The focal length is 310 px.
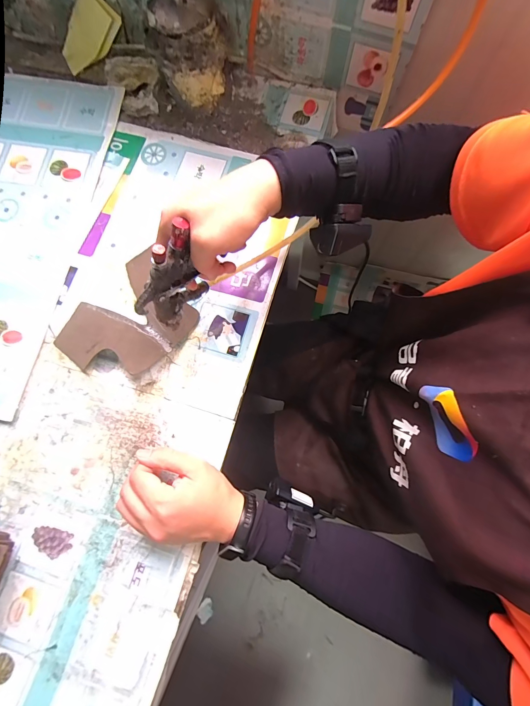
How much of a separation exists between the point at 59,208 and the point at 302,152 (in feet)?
1.309

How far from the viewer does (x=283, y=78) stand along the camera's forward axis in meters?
0.488

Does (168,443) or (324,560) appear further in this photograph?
(168,443)

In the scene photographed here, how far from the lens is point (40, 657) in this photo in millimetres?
372

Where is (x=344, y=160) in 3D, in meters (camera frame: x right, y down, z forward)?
(0.072, -0.174, 0.272)

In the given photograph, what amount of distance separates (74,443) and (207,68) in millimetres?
522

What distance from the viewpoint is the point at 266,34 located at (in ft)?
1.463

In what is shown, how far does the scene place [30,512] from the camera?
397mm

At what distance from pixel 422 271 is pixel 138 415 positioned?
834mm

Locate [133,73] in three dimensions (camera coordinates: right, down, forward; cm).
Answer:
(-21.7, -46.6, 50.9)

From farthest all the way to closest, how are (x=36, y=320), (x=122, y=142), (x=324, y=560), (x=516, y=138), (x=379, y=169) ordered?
(x=122, y=142)
(x=36, y=320)
(x=324, y=560)
(x=379, y=169)
(x=516, y=138)

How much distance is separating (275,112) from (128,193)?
0.266 meters

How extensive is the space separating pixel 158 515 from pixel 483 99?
0.728 m

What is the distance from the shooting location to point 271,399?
69.4 cm

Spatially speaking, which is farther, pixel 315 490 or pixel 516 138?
pixel 315 490

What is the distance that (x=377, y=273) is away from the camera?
95.6 centimetres

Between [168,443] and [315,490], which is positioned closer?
[168,443]

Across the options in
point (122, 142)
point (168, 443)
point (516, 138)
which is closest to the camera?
point (516, 138)

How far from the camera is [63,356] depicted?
17.06 inches

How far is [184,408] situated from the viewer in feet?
1.336

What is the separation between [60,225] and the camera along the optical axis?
468 millimetres

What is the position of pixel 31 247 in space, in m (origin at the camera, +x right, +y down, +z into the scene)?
(-0.339, -0.155, 0.463)

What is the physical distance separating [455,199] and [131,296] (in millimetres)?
392
